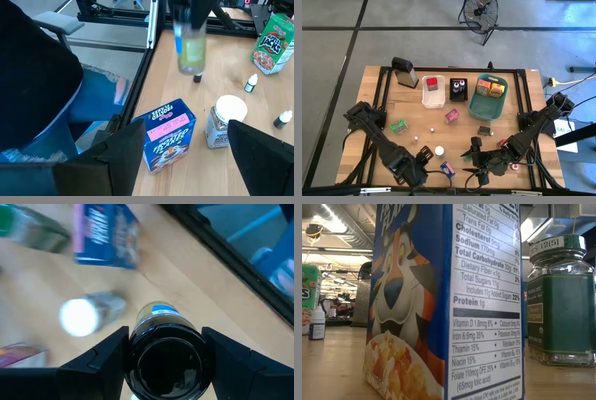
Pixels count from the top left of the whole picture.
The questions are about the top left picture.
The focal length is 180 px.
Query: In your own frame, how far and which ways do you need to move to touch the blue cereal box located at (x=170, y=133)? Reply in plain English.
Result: 0.012 m to the left, 0.061 m down and 0.091 m forward, relative to the hand.
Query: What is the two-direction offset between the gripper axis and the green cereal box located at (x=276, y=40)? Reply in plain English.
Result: Move 0.225 m to the right and 0.037 m up to align with the green cereal box located at (x=276, y=40).
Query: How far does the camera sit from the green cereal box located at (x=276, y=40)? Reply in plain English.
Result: It's 0.396 m away.
